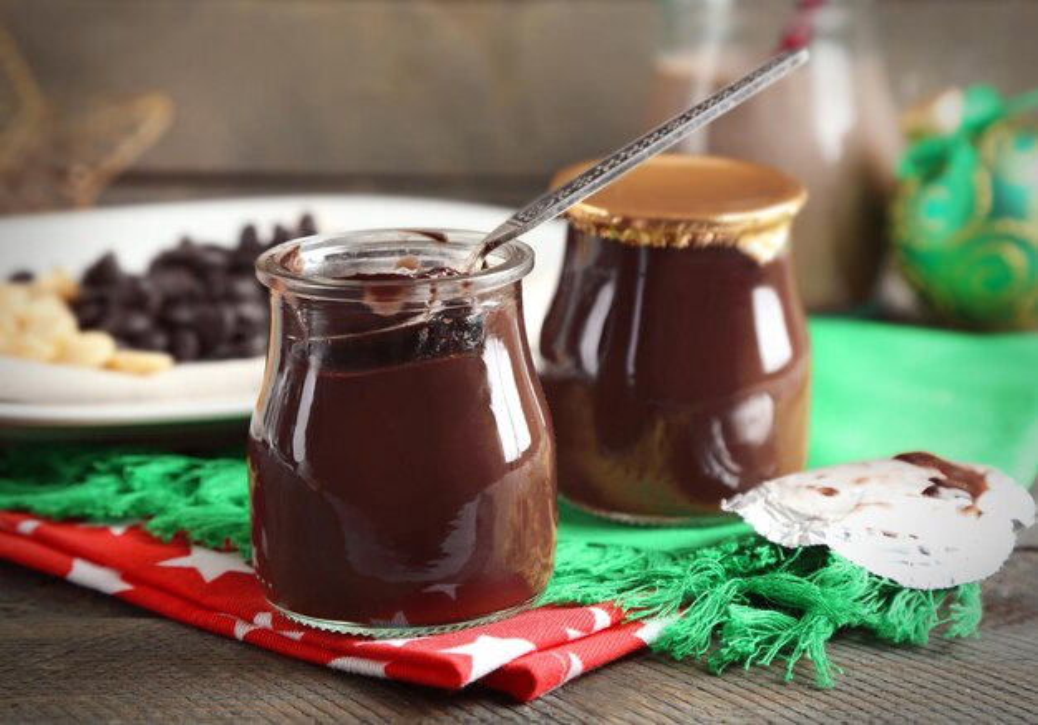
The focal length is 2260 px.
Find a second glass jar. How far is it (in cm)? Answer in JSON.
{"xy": [677, 342], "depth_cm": 54.5}
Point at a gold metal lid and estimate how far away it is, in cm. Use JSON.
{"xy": [692, 204], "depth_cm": 55.0}
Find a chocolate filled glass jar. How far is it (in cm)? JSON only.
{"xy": [398, 437], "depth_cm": 47.4}
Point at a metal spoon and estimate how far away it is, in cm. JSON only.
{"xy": [635, 155], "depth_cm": 49.9}
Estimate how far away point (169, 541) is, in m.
0.543
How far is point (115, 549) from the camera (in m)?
0.536
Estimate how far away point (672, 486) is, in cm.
55.0
